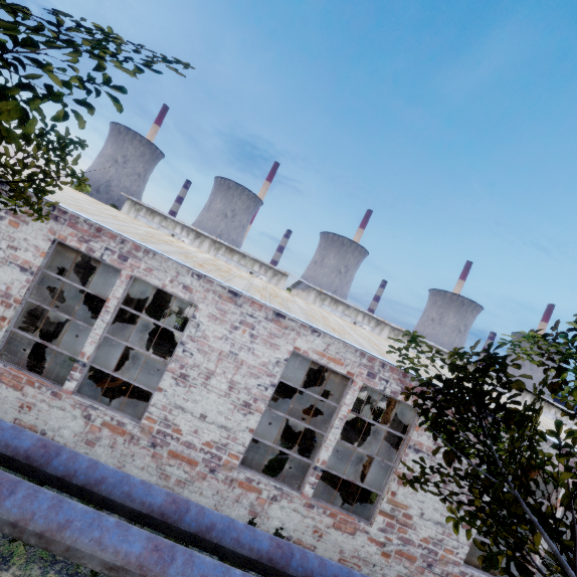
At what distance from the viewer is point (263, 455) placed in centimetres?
1139

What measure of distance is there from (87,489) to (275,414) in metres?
11.6

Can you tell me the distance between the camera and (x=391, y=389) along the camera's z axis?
826 centimetres

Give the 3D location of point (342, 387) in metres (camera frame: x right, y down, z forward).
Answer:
(2.83, 5.29, 17.34)

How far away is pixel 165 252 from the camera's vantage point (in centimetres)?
786

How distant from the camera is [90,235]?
7461 mm

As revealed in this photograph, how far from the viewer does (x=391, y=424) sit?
11.4m

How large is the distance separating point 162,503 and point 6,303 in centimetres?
578

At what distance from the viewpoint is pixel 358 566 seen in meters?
8.12

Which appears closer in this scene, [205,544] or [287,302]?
[205,544]

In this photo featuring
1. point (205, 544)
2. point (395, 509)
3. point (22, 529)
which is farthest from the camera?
point (395, 509)

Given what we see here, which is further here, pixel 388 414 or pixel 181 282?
pixel 388 414

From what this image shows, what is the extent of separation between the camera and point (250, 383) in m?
7.86

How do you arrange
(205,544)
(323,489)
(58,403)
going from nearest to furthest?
1. (205,544)
2. (58,403)
3. (323,489)

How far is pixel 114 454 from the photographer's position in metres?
7.48

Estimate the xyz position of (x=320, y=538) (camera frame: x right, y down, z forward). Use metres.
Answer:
(0.76, 6.14, 8.02)

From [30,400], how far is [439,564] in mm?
10774

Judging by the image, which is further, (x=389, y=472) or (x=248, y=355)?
(x=389, y=472)

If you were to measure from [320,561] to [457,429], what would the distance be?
3.62m

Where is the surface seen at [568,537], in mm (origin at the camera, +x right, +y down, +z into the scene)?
(16509, 14720, 19775)

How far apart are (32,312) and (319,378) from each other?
1555cm

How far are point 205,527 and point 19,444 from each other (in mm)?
3383

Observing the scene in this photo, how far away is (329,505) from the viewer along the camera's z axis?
8.17m
